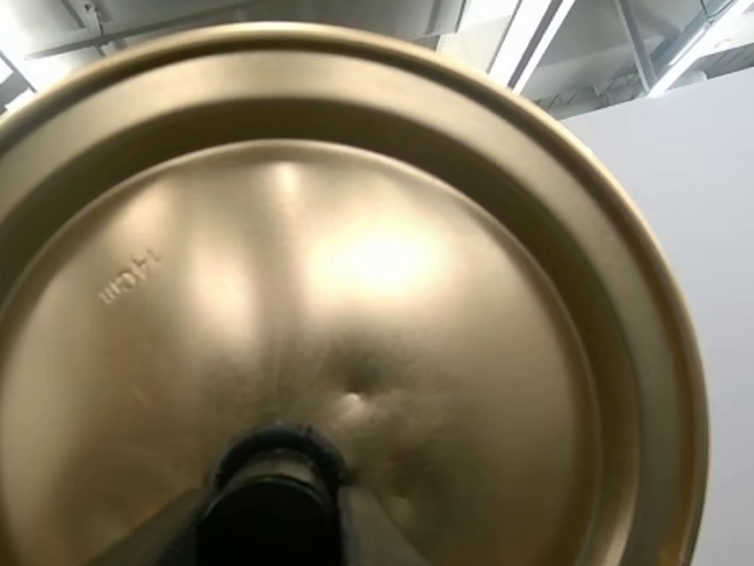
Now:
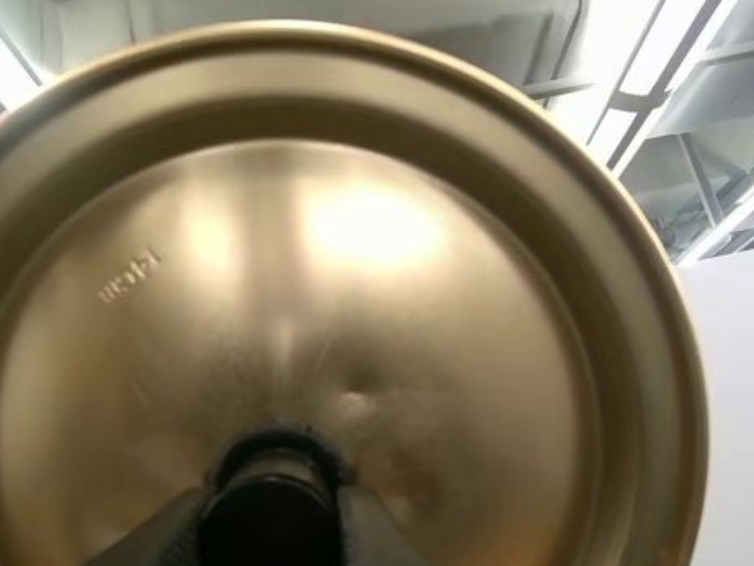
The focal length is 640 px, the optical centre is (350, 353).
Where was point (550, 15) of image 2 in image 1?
out of view
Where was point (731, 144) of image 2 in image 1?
[666, 0]
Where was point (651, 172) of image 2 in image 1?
[586, 33]
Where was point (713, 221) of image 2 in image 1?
[647, 85]
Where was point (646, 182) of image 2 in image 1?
[581, 45]
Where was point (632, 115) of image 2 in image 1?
out of view
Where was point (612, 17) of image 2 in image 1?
out of view
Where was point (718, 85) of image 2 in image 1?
out of view
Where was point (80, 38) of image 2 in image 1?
out of view
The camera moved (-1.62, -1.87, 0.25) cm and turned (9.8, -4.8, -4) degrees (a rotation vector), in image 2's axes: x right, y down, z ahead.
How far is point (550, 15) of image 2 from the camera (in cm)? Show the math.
Same point in image 1: out of view, so can't triangulate
Depth ≈ 172.0 cm
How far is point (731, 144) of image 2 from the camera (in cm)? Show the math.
Same point in image 1: (666, 0)
Lens distortion: small
Corrected for the turn = (666, 0) rotated by (-9.8, 4.8, 4) degrees = (729, 143)
Shift in x = 729 − 731 = -2 px, too small to triangulate
Depth ≈ 307.4 cm
